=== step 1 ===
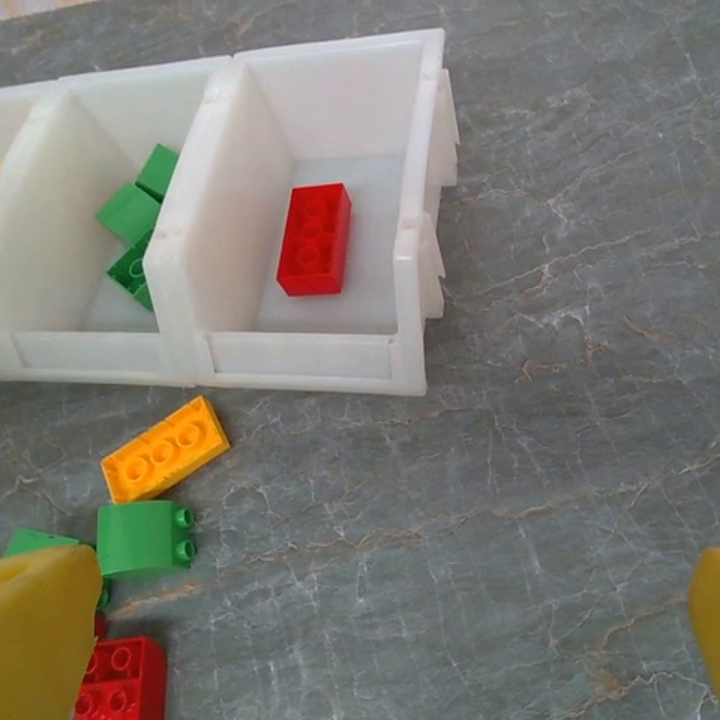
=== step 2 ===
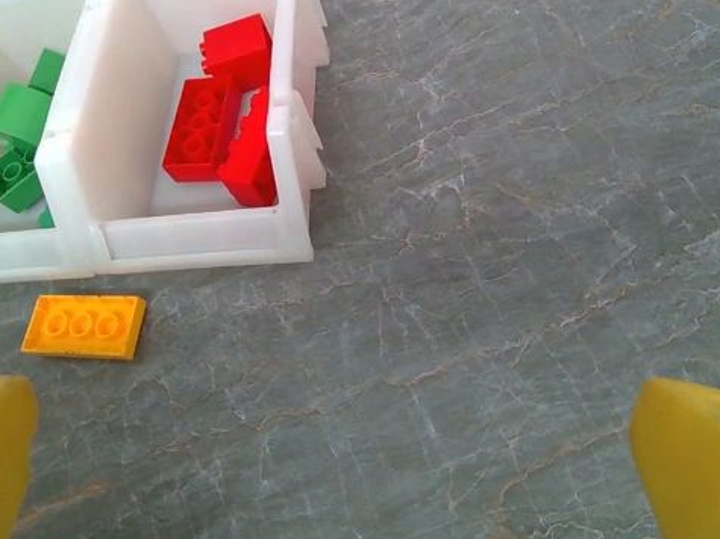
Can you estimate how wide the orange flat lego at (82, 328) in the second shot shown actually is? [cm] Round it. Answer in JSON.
{"answer_cm": 3}
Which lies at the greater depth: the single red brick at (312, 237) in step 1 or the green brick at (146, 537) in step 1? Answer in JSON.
{"answer": "single red brick"}
